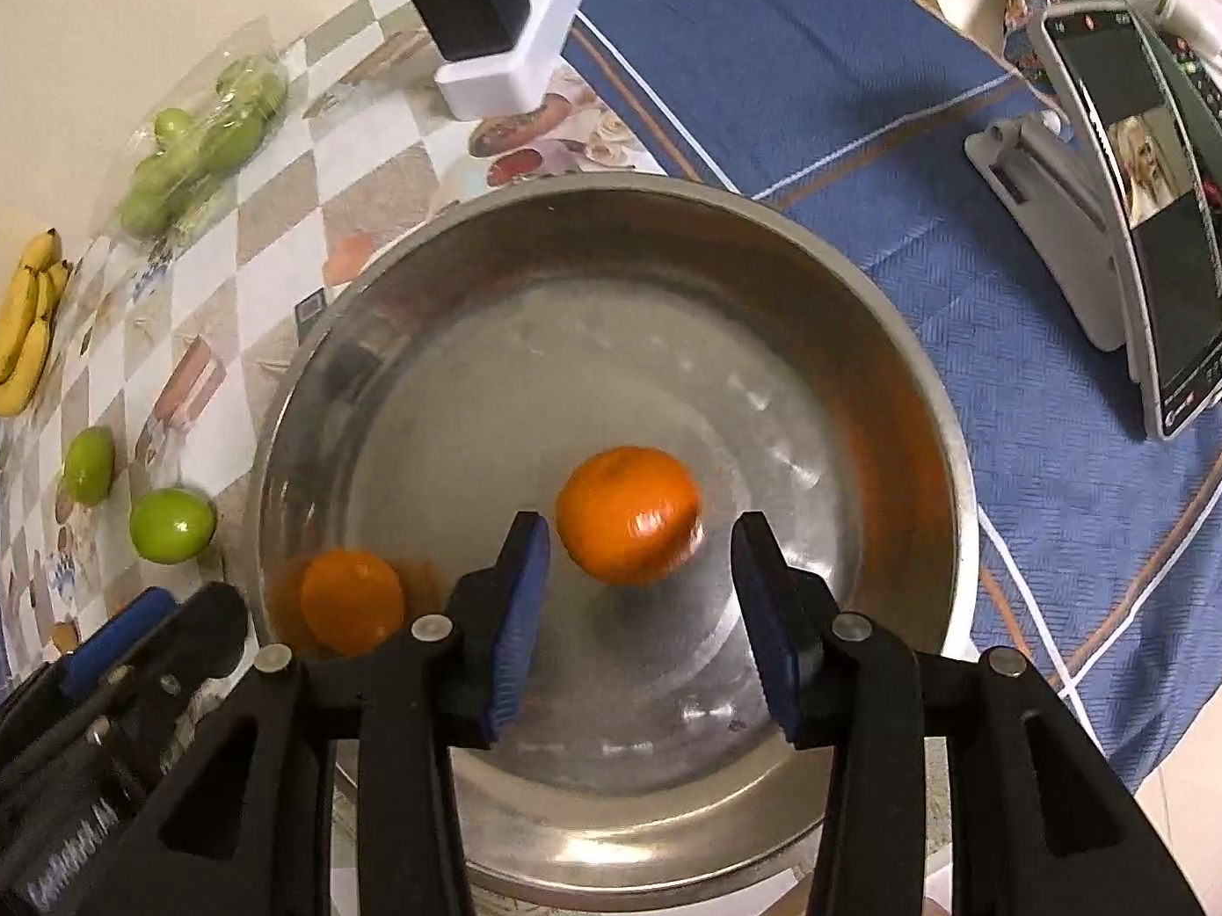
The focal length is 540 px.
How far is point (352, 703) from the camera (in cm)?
6.2
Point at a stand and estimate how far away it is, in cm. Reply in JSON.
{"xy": [1060, 228], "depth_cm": 16.6}
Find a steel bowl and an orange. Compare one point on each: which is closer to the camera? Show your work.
Steel bowl: pixel (815, 278), depth: about 15.3 cm
Orange: pixel (628, 515), depth: about 12.5 cm
Comparison: 12.5 < 15.3
Closer: orange
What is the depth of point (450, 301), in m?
0.19
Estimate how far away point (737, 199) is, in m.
0.16
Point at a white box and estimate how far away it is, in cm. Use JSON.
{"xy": [504, 83], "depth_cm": 21.9}
